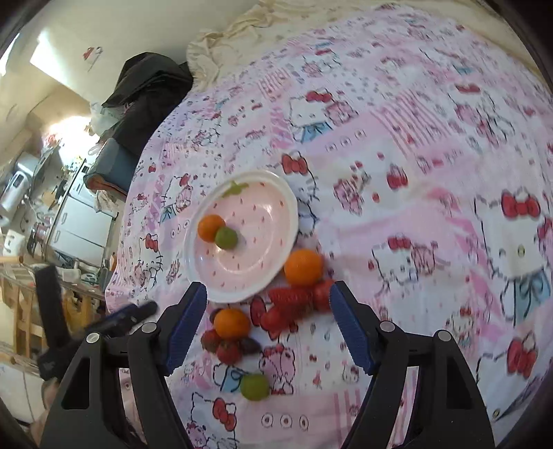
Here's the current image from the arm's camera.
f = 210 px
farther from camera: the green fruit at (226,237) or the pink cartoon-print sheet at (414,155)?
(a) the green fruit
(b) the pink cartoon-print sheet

(a) the green fruit

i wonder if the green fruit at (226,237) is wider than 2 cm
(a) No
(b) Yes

(b) Yes

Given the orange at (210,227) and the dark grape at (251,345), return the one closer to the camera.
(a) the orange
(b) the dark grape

(b) the dark grape

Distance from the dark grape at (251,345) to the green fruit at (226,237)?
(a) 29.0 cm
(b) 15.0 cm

(b) 15.0 cm

